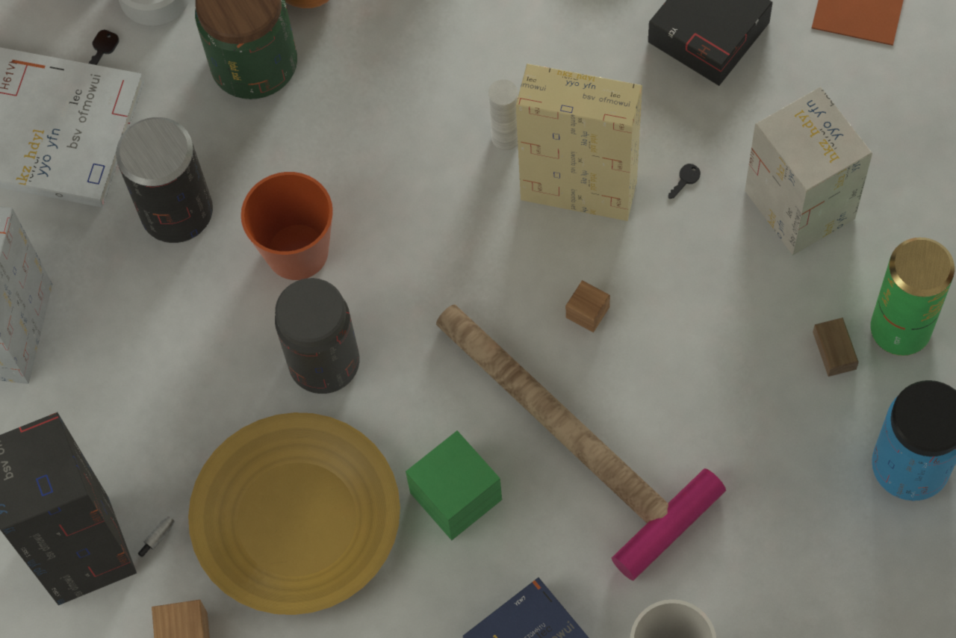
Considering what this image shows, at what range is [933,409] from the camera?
1.76 metres

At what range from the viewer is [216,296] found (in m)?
1.96

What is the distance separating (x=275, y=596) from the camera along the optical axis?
1.83 meters

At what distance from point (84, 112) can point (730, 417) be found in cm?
65.1

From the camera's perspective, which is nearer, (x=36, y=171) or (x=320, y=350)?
(x=320, y=350)

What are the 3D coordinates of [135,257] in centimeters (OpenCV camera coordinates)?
(-30.6, -5.5, 197.9)

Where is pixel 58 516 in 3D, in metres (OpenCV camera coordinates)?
(-0.320, 0.151, 1.688)

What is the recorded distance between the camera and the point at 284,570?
1.85 m

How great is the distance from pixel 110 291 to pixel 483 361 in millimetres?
343

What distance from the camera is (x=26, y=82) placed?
6.689 ft

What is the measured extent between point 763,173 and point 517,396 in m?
0.29

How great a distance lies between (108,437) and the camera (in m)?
1.91

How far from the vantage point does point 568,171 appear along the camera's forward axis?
6.270ft

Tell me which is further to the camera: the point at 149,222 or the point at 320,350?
the point at 149,222

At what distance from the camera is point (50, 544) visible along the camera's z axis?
5.672ft

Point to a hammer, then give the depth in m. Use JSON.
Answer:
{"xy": [591, 450], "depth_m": 1.862}

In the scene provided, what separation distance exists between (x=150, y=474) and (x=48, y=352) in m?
0.15

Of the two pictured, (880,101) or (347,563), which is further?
(880,101)
